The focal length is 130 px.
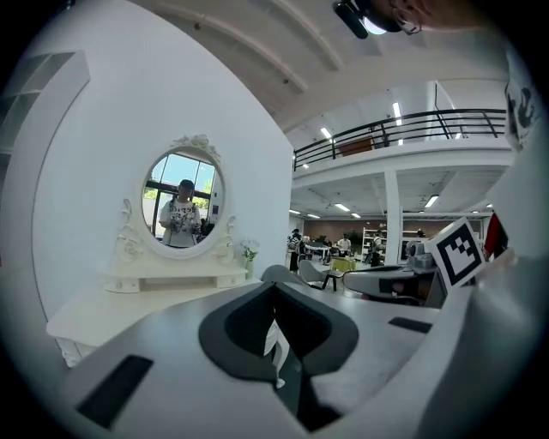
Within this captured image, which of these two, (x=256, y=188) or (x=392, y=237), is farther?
(x=392, y=237)

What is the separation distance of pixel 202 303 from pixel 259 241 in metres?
0.919

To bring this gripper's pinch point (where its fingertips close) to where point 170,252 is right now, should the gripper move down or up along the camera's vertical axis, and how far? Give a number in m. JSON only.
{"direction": "down", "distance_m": 0.108}

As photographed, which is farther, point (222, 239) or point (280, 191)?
point (280, 191)

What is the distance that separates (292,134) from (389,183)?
12.045 feet

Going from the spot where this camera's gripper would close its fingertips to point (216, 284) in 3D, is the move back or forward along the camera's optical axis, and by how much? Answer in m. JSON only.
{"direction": "forward", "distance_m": 0.507}

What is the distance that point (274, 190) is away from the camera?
3.579ft

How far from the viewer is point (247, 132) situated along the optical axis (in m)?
0.858

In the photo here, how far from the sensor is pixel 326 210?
5040mm

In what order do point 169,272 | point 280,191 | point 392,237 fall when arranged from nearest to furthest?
point 169,272 < point 280,191 < point 392,237

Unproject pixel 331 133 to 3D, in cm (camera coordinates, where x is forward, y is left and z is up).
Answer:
(390.0, -202.5, 312.0)

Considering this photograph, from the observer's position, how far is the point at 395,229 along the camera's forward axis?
6.051 feet

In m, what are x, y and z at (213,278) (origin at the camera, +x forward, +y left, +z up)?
(0.647, 0.342, -0.322)

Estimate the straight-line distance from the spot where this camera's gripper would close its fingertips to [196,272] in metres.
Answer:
0.655

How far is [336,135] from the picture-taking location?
9.645 feet

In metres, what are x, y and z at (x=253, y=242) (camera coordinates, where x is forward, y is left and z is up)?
(0.773, 0.129, -0.132)

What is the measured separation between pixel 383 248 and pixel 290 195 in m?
4.933

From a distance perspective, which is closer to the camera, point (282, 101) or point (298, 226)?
point (282, 101)

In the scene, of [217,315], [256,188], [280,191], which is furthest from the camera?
[280,191]

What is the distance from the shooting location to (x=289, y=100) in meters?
3.086

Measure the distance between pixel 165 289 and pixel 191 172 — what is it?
615 millimetres

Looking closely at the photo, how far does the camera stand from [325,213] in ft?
16.747

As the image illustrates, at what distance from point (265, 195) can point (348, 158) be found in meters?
2.688

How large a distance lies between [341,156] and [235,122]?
3.112 metres

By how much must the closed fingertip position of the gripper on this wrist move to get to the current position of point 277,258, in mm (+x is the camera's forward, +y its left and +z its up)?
(1031, -17, -290)

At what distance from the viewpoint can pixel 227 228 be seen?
76.0 centimetres

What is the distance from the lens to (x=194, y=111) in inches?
22.25
